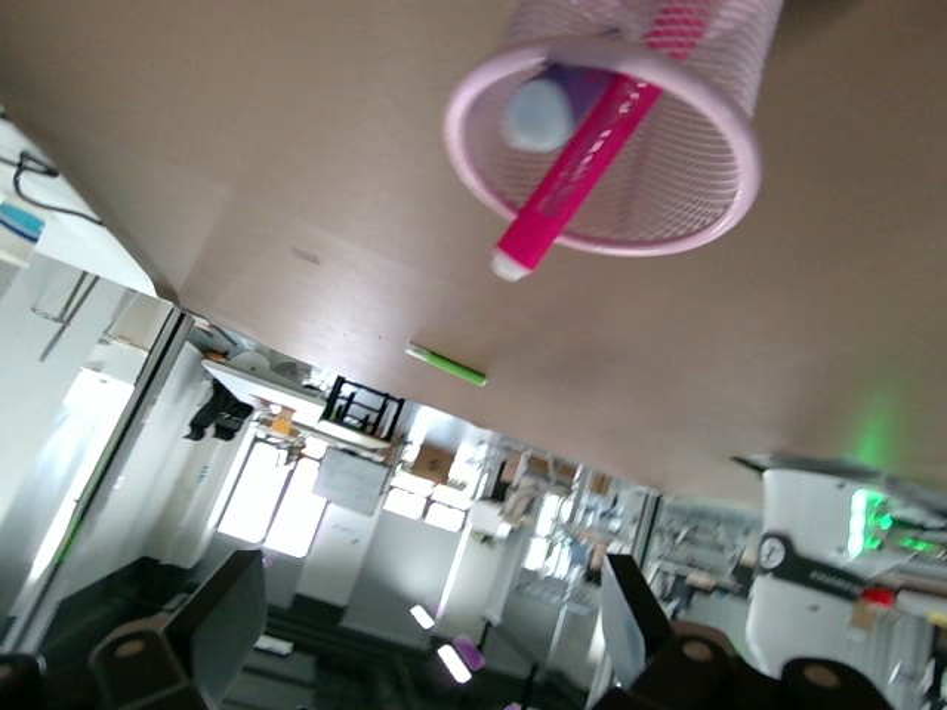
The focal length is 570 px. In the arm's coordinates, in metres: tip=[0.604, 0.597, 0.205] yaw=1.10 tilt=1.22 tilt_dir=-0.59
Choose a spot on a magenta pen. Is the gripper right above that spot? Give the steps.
Magenta pen: pixel (585, 164)
Spot straight below the gripper: (538, 243)
Error right in the picture ≈ 0.007 m
Error up in the picture ≈ 0.017 m
Picture right, in the arm's axes = (cos(yaw), sin(yaw)) = (cos(1.10), sin(1.10)) = (0.454, 0.891)
Picture up, in the arm's axes = (-sin(yaw), cos(yaw)) = (-0.891, 0.454)
Move = error right · picture right + error up · picture up = 0.007 · (0.454, 0.891) + 0.017 · (-0.891, 0.454) = (-0.012, 0.014) m
Goal = tip + move = (0.604, 0.597) + (-0.012, 0.014) = (0.592, 0.611) m
Length of the move = √((-0.012)² + 0.014²) = 0.018 m
Lined up (within 0.02 m)? 0.018 < 0.02, so yes
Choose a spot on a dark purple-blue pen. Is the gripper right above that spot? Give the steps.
Dark purple-blue pen: pixel (540, 111)
Spot straight below the gripper: (538, 243)
Error right in the picture ≈ -0.009 m
Error up in the picture ≈ 0.037 m
Picture right, in the arm's axes = (cos(yaw), sin(yaw)) = (cos(1.10), sin(1.10)) = (0.454, 0.891)
Picture up, in the arm's axes = (-sin(yaw), cos(yaw)) = (-0.891, 0.454)
Move = error right · picture right + error up · picture up = -0.009 · (0.454, 0.891) + 0.037 · (-0.891, 0.454) = (-0.037, 0.009) m
Goal = tip + move = (0.604, 0.597) + (-0.037, 0.009) = (0.567, 0.606) m
Length of the move = √((-0.037)² + 0.009²) = 0.038 m
Lined up (within 0.02 m)? 0.038 ≥ 0.02, so no
